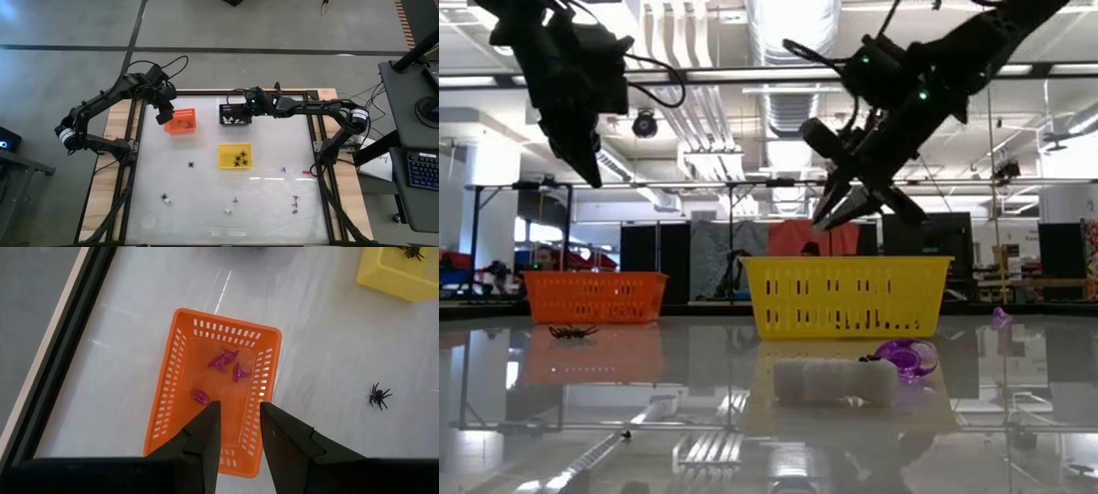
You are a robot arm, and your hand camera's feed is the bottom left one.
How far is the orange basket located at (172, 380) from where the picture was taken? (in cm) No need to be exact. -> 25
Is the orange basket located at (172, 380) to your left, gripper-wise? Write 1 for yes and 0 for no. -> 1
